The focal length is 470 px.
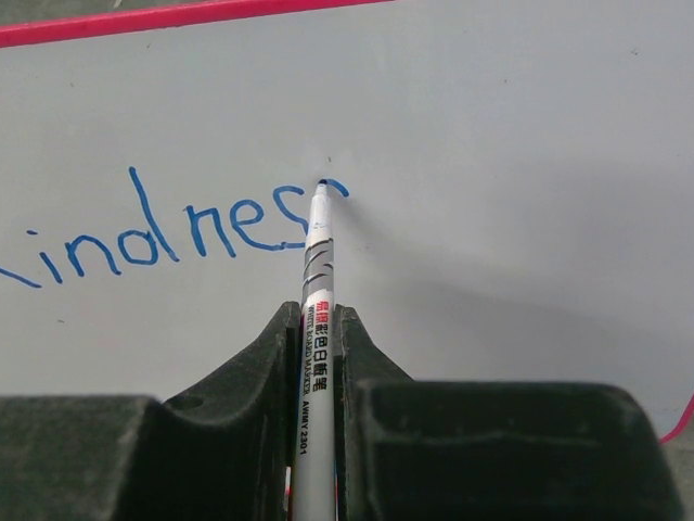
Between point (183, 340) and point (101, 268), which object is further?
point (183, 340)

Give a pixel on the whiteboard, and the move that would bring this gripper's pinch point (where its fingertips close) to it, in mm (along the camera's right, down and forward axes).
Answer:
[523,195], offset (82, -45, 49)

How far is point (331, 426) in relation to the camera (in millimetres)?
102

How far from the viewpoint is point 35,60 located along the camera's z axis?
15.5cm

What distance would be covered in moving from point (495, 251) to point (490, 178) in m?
0.037

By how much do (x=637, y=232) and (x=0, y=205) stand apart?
27.2cm

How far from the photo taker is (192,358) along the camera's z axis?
0.787ft

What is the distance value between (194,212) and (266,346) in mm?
103

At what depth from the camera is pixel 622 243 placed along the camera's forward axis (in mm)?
217

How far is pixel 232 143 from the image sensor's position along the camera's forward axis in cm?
17.6

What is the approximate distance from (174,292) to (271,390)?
0.147 m

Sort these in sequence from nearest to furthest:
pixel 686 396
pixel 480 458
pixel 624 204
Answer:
pixel 480 458 < pixel 624 204 < pixel 686 396

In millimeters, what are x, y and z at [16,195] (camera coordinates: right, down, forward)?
(-131, -25, 182)

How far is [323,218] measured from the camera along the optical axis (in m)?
0.168

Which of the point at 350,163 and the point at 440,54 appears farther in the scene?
the point at 350,163

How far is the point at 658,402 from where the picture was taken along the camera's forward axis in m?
0.294

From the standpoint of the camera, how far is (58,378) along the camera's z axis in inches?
9.53

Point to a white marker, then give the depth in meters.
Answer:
(316, 282), 0.145 meters

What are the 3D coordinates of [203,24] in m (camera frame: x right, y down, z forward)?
(-0.047, -0.077, 0.152)
